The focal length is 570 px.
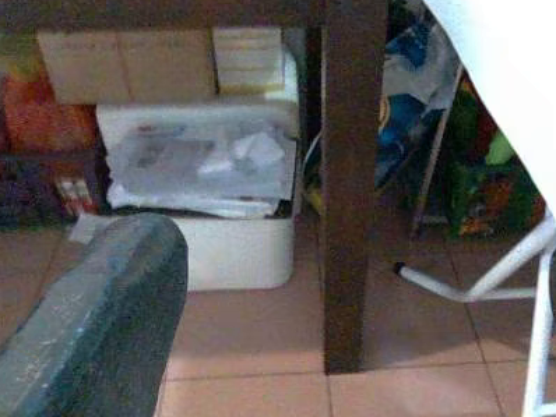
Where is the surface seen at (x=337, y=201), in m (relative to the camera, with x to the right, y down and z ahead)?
(0.077, -0.009, 0.730)

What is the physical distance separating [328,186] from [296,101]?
0.461 meters

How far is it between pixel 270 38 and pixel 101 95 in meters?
0.336

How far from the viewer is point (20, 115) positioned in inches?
45.44

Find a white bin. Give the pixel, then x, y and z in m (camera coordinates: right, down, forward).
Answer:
(197, 195), at (-0.130, -0.020, 0.954)

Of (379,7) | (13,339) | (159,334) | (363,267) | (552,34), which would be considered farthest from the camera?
(363,267)

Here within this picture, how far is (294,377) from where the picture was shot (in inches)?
38.01

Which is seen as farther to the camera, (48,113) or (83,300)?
(48,113)

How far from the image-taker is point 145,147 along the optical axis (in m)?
1.045

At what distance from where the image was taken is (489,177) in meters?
1.032

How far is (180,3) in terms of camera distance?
549 millimetres

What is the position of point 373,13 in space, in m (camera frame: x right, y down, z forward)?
(0.094, -0.192, 0.553)

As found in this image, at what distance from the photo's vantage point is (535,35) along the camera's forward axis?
312mm

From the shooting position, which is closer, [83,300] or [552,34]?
[83,300]

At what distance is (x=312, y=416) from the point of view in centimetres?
91.1

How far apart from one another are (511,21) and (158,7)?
13.62 inches

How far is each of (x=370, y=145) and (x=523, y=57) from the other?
0.378m

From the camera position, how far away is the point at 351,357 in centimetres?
94.6
